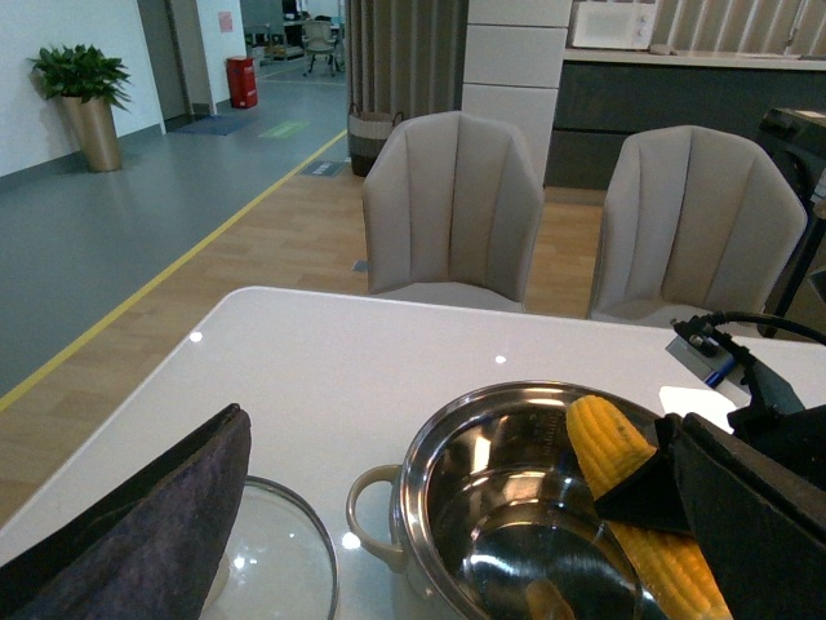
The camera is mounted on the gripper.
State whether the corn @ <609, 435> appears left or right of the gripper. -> Right.
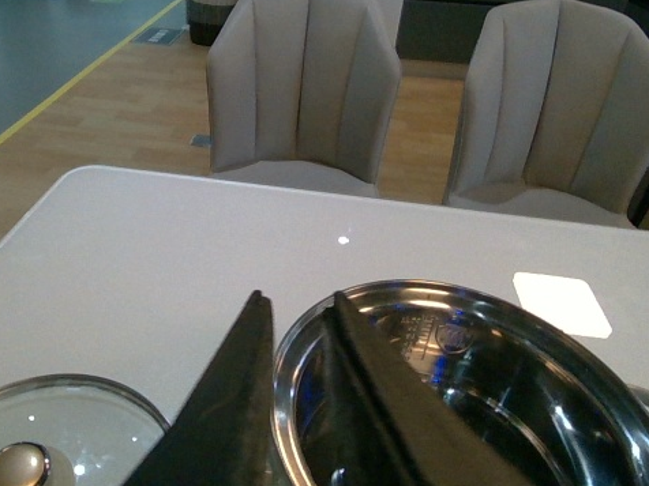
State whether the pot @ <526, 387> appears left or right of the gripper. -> Right.
